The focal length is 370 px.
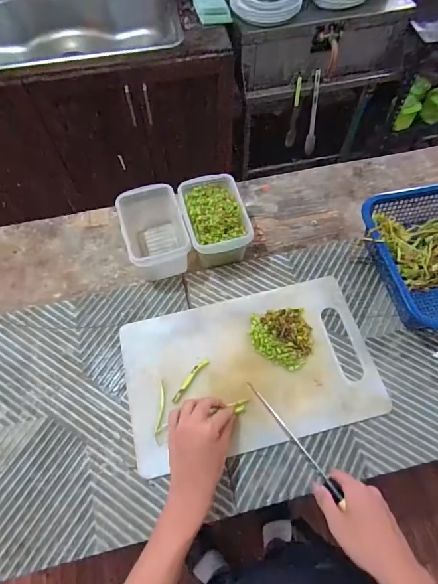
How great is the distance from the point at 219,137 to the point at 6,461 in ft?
4.069

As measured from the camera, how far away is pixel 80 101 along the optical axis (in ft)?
4.168

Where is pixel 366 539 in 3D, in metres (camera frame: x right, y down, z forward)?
(0.166, 0.278, 0.420)

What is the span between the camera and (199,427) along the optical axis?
49.5 centimetres

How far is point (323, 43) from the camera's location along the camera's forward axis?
121.1 cm

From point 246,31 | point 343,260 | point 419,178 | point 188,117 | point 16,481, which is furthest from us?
point 188,117

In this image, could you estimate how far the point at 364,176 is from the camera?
80.6 centimetres

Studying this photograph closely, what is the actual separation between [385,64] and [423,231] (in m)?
0.960

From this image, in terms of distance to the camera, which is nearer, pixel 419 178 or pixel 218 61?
pixel 419 178

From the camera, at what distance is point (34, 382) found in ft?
2.019

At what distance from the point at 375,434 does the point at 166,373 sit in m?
0.336

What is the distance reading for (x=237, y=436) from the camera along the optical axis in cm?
57.1

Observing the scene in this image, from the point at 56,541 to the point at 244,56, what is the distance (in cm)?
137.2

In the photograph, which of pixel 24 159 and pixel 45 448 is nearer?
pixel 45 448

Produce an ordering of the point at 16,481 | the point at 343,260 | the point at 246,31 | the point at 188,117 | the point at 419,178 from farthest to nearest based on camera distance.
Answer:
the point at 188,117, the point at 246,31, the point at 419,178, the point at 343,260, the point at 16,481

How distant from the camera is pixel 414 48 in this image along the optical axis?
4.118ft

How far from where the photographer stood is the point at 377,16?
1.241m

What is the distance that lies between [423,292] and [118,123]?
3.765 feet

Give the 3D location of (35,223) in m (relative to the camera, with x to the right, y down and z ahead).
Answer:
(-0.376, -0.140, 0.767)

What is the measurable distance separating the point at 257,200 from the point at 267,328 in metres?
0.291

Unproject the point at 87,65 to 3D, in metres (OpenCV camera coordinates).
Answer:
(-0.413, -0.714, 1.177)

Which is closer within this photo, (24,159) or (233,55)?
(233,55)

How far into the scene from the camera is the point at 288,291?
2.200 ft
